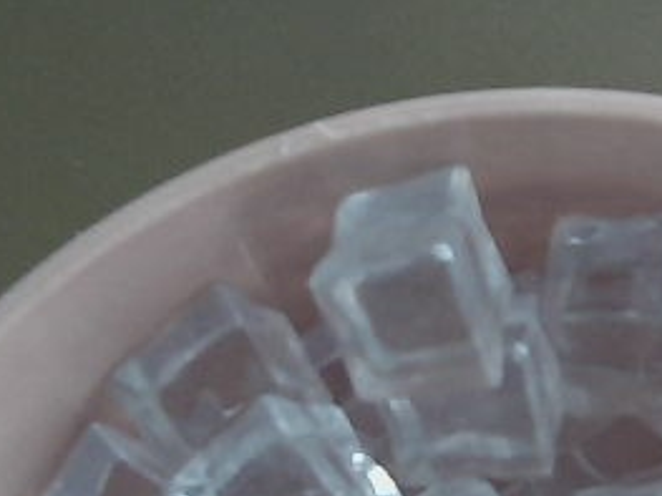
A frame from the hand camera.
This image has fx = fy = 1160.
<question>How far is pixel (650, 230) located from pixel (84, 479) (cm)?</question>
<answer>around 9.2 centimetres</answer>
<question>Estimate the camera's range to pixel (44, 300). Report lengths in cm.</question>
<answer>around 14.8 centimetres</answer>
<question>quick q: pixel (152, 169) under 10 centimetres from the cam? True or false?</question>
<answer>false</answer>
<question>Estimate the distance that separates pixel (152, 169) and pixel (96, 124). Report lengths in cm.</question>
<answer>around 1.5 centimetres</answer>
